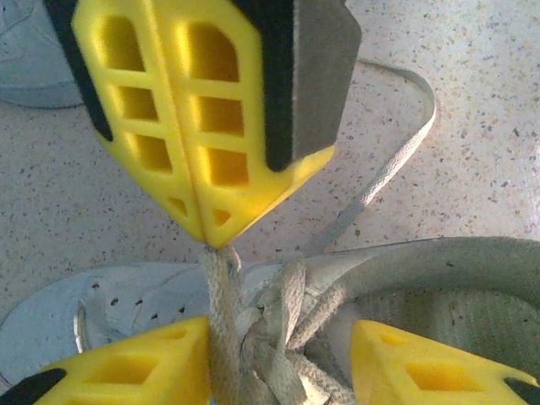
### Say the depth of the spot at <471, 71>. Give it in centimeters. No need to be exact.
22

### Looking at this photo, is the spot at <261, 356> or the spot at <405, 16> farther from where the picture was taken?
spot at <405, 16>

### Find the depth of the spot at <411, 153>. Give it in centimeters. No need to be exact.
22

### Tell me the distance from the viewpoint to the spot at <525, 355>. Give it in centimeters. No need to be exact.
15

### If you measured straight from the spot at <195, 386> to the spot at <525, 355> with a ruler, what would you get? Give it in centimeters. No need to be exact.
15

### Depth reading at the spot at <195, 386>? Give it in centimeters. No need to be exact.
8

